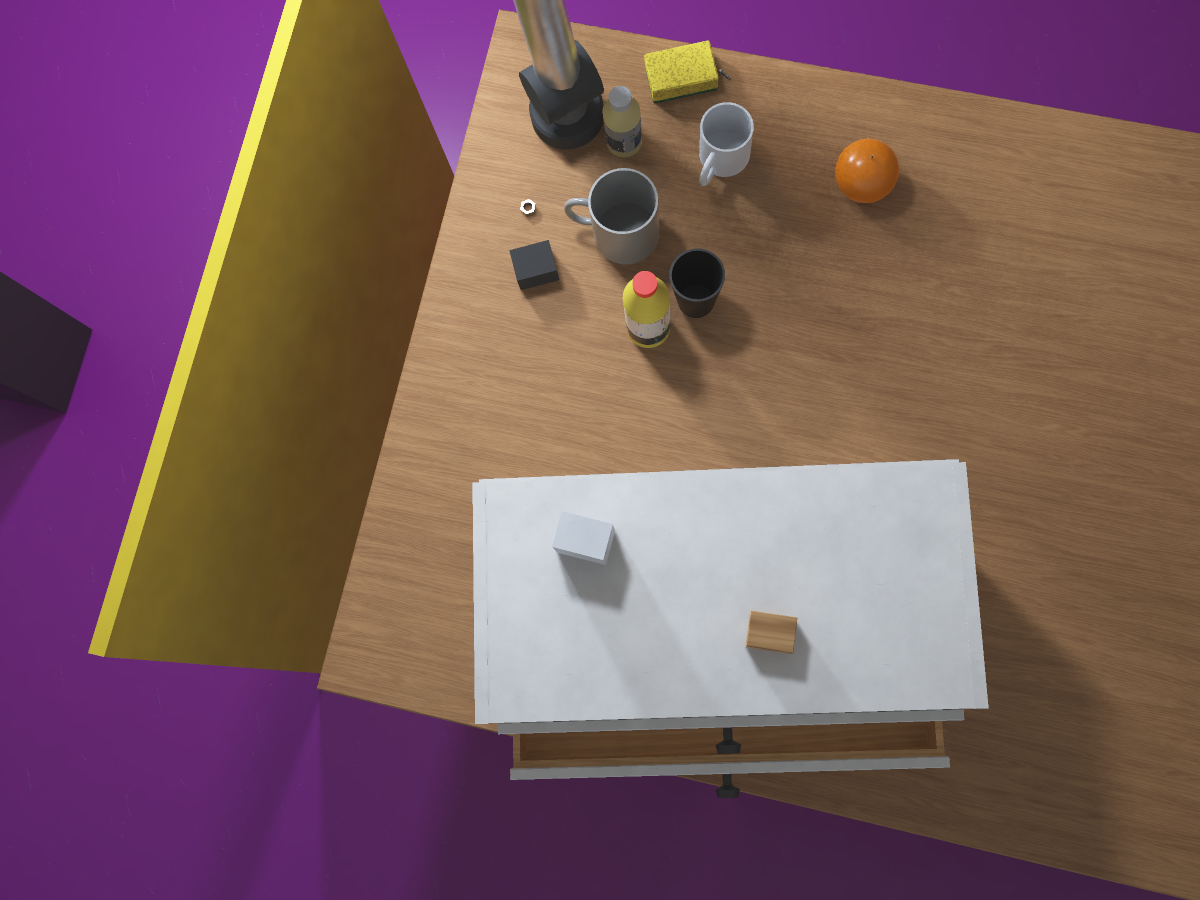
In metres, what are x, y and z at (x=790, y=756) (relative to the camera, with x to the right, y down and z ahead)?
(0.214, 0.344, 1.383)

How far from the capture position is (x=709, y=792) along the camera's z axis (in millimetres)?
2257

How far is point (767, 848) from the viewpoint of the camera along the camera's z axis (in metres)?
2.232

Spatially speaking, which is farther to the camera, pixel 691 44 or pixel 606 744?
pixel 691 44

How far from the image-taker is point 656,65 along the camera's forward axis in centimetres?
170.7

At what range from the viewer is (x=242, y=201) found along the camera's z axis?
153.8 cm

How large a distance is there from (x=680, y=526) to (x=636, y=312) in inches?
13.10

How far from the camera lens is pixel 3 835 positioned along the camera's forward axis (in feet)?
7.624

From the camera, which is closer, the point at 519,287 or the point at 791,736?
the point at 791,736

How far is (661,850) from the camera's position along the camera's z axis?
224.3 cm

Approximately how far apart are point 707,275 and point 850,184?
0.733ft

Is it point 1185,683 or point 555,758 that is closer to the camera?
point 555,758

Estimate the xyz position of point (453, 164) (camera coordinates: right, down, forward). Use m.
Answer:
(-0.302, -0.588, 2.537)

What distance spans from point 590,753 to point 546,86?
0.846 meters

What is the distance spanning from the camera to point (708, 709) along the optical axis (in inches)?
50.41

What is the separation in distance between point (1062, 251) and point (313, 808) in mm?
1619

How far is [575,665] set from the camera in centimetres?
129.8
